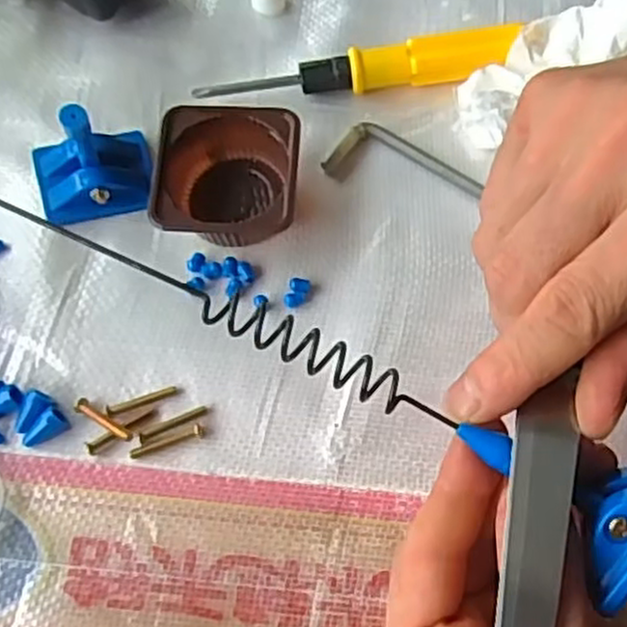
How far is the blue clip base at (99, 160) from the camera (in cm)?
29.2
